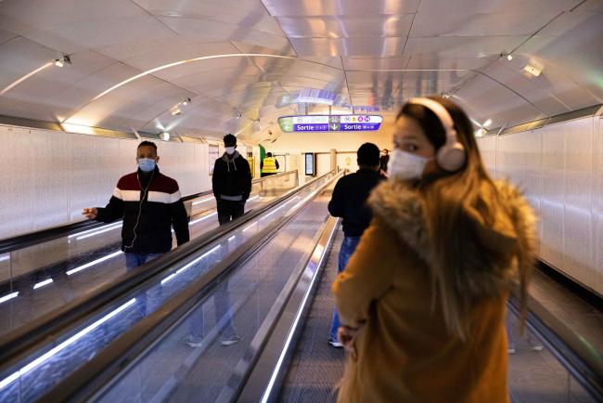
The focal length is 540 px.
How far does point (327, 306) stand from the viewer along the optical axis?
5.94 m

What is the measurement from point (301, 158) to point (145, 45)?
75.2 ft

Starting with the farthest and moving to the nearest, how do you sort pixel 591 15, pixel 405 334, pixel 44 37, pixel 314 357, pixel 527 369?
pixel 44 37 → pixel 591 15 → pixel 314 357 → pixel 527 369 → pixel 405 334

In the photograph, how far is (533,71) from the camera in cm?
783

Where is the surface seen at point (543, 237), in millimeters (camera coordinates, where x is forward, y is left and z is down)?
(8867, -3997, 591)

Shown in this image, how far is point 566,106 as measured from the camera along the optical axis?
7961mm

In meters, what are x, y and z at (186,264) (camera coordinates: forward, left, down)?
(3.18, 0.68, 0.37)

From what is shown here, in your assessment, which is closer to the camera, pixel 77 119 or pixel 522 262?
pixel 522 262

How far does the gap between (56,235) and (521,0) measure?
5301 mm

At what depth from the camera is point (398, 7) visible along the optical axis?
18.9 feet

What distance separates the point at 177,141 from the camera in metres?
14.2

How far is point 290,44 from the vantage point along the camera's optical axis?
25.6 feet

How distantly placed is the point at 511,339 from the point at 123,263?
19.2 ft

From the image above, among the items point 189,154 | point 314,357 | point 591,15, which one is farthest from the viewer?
point 189,154

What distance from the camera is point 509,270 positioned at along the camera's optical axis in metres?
1.34

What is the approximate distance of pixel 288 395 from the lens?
3.74 metres

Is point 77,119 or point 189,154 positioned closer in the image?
point 77,119

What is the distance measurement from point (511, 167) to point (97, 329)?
9.52 metres

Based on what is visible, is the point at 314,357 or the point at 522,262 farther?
the point at 314,357

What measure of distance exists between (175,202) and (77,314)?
2.16m

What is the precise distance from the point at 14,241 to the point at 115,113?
19.5 feet

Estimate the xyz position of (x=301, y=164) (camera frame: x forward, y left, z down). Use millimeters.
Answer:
(30500, 26, -2084)

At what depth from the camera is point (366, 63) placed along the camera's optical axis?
947 cm
